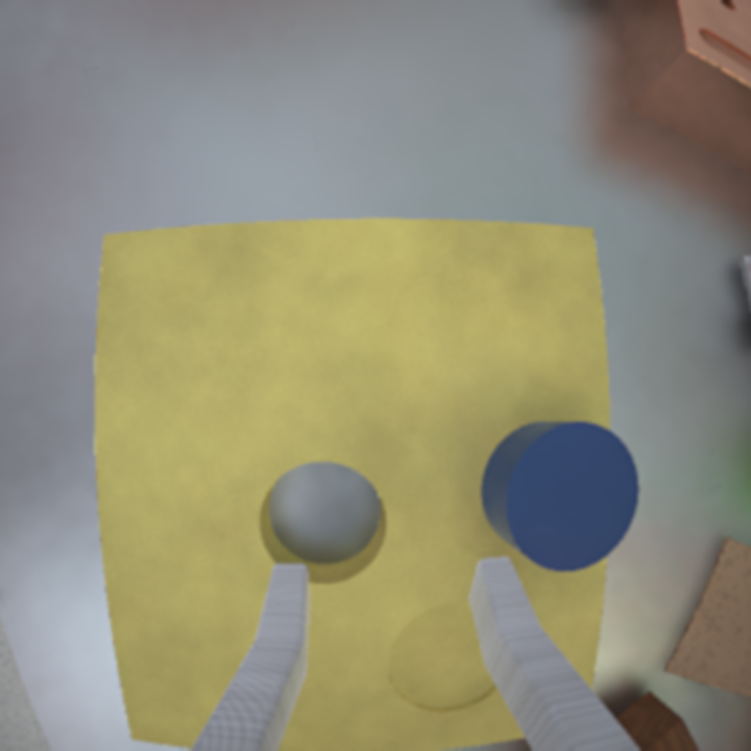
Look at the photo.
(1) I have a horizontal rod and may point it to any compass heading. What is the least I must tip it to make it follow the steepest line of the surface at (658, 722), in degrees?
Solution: 89
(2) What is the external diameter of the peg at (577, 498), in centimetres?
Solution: 5
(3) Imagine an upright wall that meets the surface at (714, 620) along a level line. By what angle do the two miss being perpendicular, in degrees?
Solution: 17
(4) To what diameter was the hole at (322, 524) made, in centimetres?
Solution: 5
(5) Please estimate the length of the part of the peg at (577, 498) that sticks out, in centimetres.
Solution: 3
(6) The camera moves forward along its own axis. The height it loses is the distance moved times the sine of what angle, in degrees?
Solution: 84
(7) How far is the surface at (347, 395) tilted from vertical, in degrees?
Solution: 90
